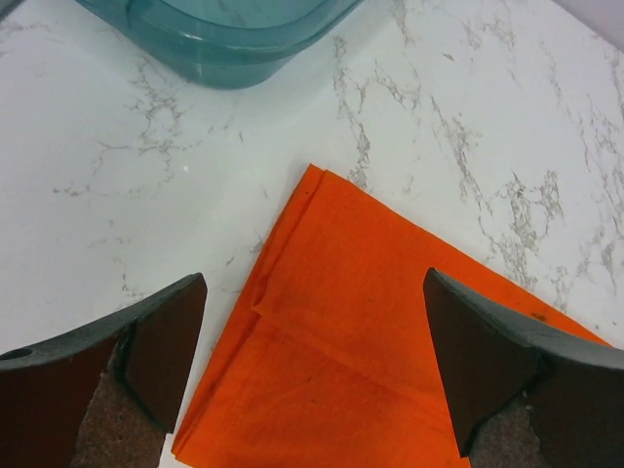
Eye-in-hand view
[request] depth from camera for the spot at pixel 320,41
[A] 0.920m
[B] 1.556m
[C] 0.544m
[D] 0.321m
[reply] D
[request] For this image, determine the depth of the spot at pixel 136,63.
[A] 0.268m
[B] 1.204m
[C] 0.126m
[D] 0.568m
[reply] A
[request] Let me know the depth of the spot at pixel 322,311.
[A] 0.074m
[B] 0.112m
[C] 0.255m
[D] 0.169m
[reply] C
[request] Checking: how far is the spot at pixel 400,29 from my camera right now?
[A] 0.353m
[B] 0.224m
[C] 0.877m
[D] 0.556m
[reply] A
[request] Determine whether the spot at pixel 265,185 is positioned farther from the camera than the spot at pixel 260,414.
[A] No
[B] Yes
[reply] B
